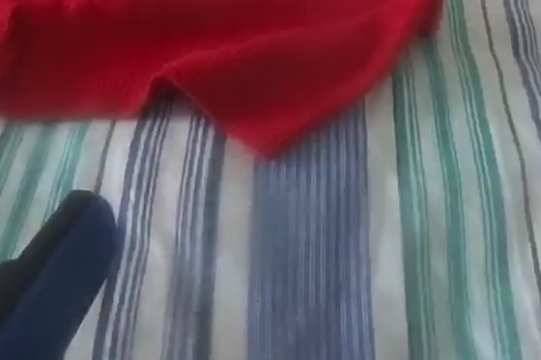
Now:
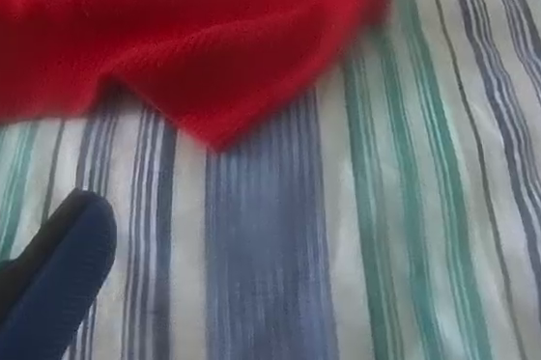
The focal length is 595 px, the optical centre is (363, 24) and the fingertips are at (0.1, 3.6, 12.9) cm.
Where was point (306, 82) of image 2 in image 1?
[357, 94]
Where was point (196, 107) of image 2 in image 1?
[247, 114]
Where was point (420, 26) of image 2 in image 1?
[469, 43]
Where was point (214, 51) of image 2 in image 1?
[267, 59]
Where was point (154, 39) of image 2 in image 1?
[207, 44]
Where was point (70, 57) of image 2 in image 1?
[122, 59]
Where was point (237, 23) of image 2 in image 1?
[290, 32]
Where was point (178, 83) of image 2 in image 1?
[229, 89]
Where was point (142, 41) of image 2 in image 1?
[195, 46]
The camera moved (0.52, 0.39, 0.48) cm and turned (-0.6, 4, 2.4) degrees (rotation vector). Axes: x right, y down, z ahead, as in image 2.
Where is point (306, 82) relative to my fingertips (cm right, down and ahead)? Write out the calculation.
Match in image 1: (357, 94)
Lens distortion: too large to triangulate
Depth: about 27.3 cm
Right of the camera = (x - centre x) * depth / focal length = (306 - 363) * 27.3 / 595 = -2.6 cm
Down from the camera = (y - centre y) * depth / focal length = (82 - 24) * 27.3 / 595 = 2.7 cm
Offset = (right, down, depth) - fingertips = (-2.6, 2.7, 27.3) - (0.1, 3.6, 12.9) = (-2.7, -0.9, 14.4) cm
Between the fingers? no
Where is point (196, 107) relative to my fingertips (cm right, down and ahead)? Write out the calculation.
Match in image 1: (247, 114)
Lens distortion: too large to triangulate
Depth: about 26.0 cm
Right of the camera: about -7.5 cm
Down from the camera: about 3.8 cm
Offset = (right, down, depth) - fingertips = (-7.5, 3.8, 26.0) - (0.1, 3.6, 12.9) = (-7.6, 0.2, 13.1) cm
Between the fingers? no
